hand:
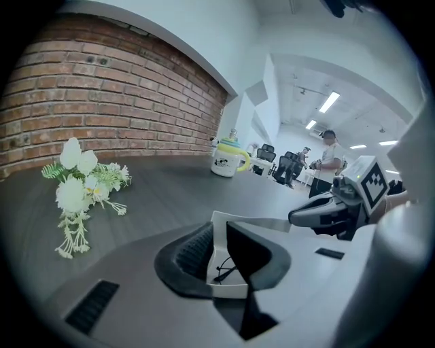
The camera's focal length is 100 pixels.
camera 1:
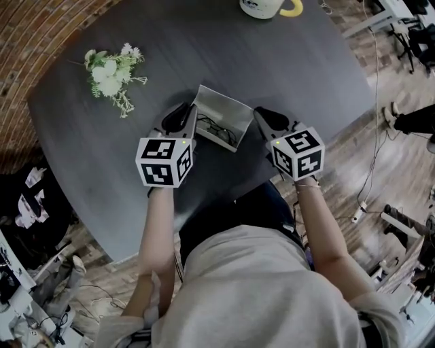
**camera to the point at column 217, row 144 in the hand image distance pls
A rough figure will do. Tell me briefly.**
Estimated at 454 mm.

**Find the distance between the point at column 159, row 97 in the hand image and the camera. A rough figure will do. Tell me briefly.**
Around 490 mm.

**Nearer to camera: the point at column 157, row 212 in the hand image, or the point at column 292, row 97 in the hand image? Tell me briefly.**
The point at column 157, row 212 in the hand image is nearer.

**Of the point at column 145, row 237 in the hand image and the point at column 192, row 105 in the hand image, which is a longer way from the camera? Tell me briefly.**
The point at column 192, row 105 in the hand image is further away.

